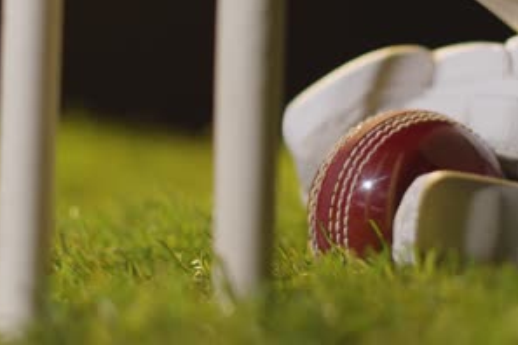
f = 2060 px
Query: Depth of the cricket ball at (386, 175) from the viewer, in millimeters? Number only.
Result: 744
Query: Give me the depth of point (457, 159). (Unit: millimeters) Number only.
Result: 759
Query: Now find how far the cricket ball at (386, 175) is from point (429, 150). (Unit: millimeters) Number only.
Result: 21
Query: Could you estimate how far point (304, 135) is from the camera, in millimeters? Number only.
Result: 842
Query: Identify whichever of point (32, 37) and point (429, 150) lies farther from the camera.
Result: point (429, 150)
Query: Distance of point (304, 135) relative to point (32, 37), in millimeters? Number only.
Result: 213
